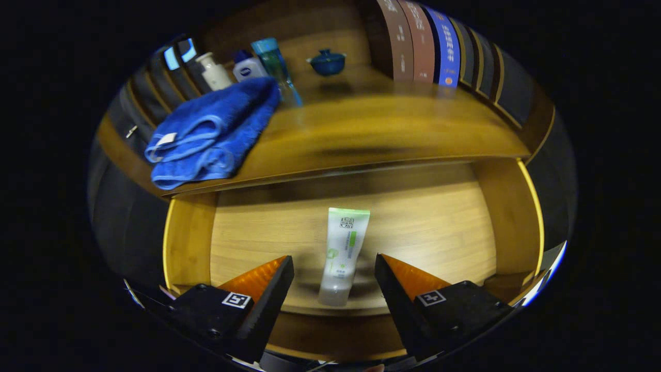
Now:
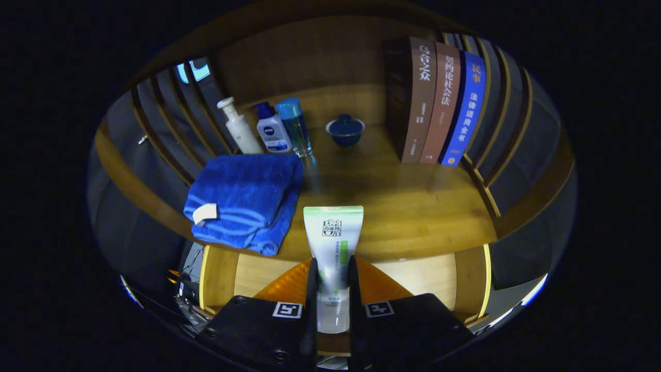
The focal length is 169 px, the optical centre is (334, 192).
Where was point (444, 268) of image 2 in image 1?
[474, 209]
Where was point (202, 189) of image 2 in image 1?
[167, 126]
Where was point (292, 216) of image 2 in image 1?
[262, 128]
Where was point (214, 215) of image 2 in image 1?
[168, 141]
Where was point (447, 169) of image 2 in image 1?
[447, 90]
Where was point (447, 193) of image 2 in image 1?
[455, 104]
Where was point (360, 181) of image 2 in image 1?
[347, 95]
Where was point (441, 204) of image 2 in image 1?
[452, 111]
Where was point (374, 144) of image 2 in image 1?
[360, 74]
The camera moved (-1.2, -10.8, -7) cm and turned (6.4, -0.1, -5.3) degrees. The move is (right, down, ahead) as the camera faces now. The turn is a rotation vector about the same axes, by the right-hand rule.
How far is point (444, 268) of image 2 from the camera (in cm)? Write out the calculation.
Match in image 1: (474, 209)
Lens distortion: too large to triangulate
Estimated depth ≈ 25.9 cm
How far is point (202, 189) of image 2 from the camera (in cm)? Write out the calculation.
Match in image 1: (167, 126)
Lens distortion: too large to triangulate
Estimated depth ≈ 20.7 cm
